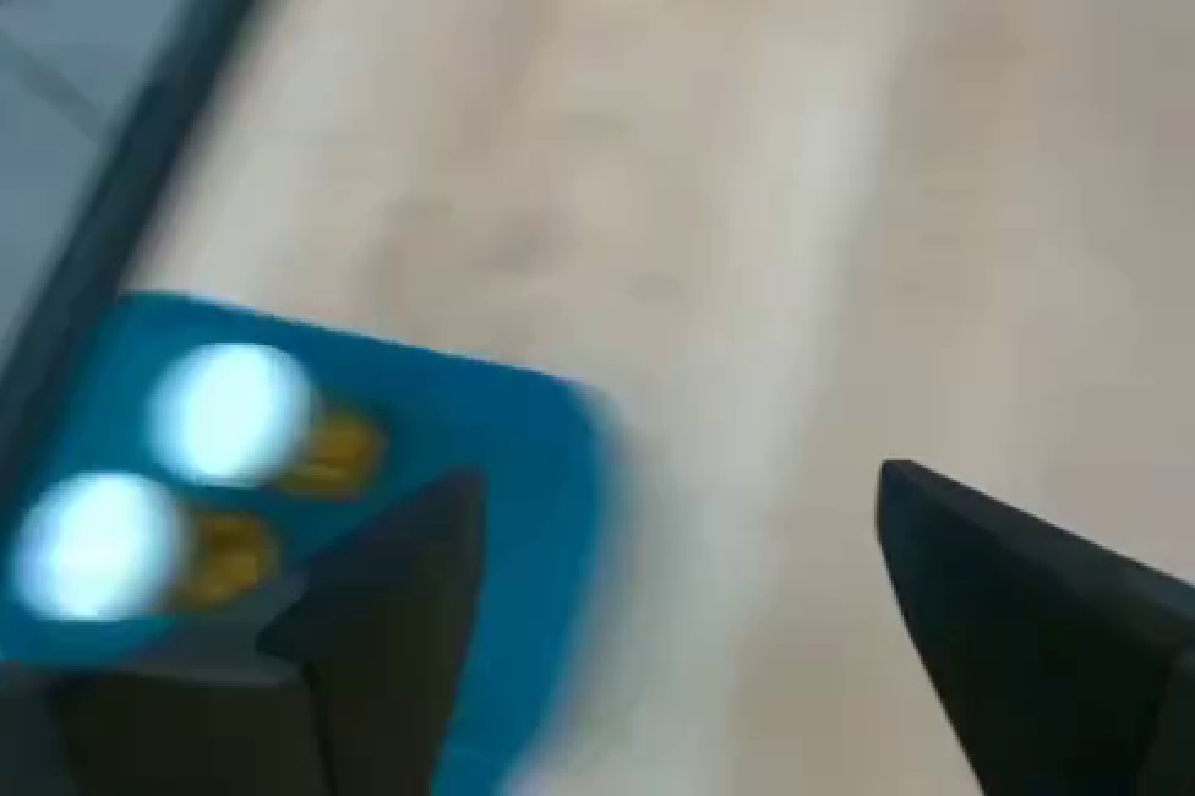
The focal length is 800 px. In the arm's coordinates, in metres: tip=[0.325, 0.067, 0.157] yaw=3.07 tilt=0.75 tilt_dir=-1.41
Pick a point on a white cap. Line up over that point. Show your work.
White cap: pixel (104, 530)
Where the gripper would land: (752, 604)
Error right in the image ~ -0.191 m
Error up in the image ~ 0.018 m
Image right, in the arm's axes = (cos(yaw), sin(yaw)) = (cos(3.07), sin(3.07)) = (-0.997, 0.072)
Image up, in the arm's axes = (-sin(yaw), cos(yaw)) = (-0.072, -0.997)
Move = error right * image right + error up * image up = -0.191 * (-0.997, 0.072) + 0.018 * (-0.072, -0.997) = (0.189, -0.032) m
Goal = tip + move = (0.325, 0.067) + (0.189, -0.032) = (0.514, 0.035) m
Distance to move = sqrt(0.189**2 + (-0.032)**2) = 0.192 m
Lined up to begin with (within 0.02 m)? 0.192 >= 0.02, so no
